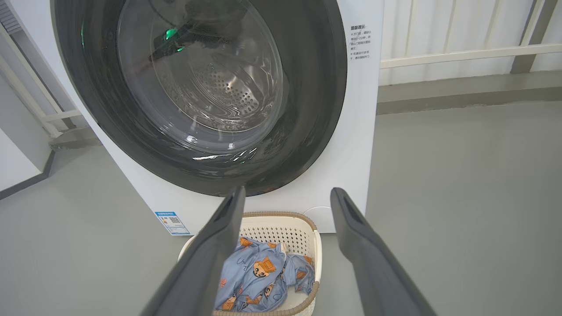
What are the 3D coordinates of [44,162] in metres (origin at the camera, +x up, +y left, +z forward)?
(-0.029, 1.330, 1.163)

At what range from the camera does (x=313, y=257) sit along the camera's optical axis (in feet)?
1.586

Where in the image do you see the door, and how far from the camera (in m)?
(308,110), 0.339 m

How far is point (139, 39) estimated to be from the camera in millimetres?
351

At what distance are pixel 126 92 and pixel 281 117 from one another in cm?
28.8

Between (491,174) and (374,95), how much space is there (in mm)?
608

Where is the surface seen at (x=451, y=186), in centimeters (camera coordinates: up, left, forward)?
(-8.9, -51.6, 63.6)

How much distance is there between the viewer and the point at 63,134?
141.8 cm

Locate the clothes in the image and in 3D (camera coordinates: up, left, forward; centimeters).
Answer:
(259, 276), at (-25.1, 4.2, 45.0)

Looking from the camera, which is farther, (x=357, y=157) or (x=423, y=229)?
(x=423, y=229)

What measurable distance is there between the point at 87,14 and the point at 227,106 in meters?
0.249

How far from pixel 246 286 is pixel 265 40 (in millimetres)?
465

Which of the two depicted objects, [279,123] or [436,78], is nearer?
[279,123]

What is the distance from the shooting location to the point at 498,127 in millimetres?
833

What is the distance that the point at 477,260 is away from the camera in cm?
45.7

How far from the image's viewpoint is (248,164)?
413mm

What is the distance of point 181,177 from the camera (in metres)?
0.452

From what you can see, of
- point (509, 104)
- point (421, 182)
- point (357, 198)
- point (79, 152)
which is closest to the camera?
point (357, 198)

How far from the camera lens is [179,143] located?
0.437 m
